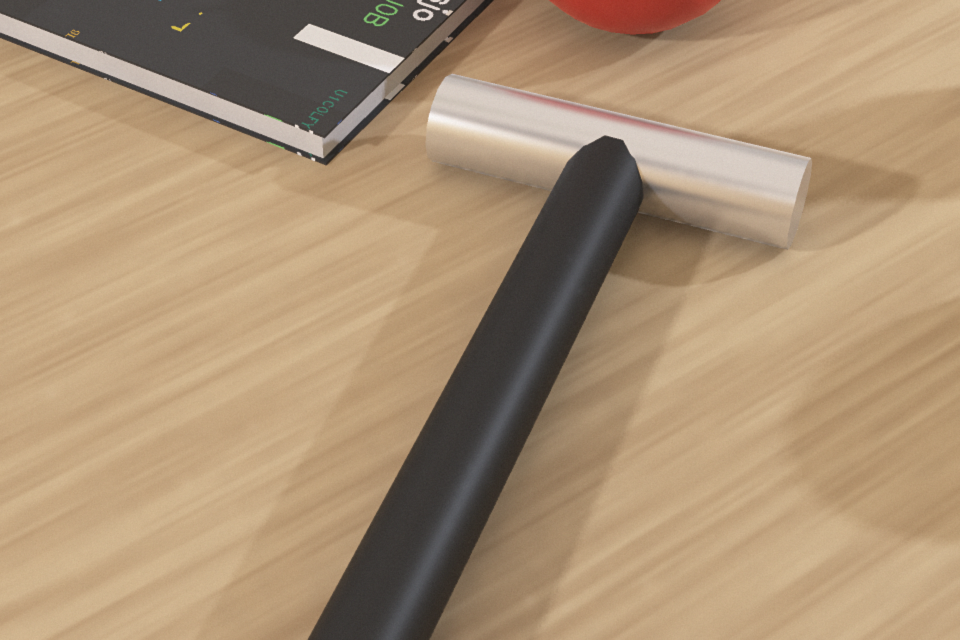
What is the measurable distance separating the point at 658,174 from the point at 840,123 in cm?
8.2

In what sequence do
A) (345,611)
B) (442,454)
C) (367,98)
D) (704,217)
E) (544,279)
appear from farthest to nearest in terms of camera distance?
(367,98) → (704,217) → (544,279) → (442,454) → (345,611)

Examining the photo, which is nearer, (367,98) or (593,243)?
(593,243)

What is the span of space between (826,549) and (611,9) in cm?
20.2

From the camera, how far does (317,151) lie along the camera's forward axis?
568 mm

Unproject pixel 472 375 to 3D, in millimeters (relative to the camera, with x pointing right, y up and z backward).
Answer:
(-2, -14, -470)

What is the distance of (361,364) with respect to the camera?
50.7cm

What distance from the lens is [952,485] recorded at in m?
0.478

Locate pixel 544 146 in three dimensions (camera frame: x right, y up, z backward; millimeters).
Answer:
(19, 50, -542)

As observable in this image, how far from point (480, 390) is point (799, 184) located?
120 millimetres

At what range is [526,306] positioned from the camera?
1.598 ft

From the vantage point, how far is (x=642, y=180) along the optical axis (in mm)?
535

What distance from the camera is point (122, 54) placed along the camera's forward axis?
1.929 feet

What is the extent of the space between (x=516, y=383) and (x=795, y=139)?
0.157 m

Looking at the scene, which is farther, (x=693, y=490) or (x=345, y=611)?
(x=693, y=490)

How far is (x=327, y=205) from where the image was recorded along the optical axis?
55.4 cm

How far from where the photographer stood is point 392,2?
60.9 cm

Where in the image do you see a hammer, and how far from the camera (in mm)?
(536, 315), 485 mm
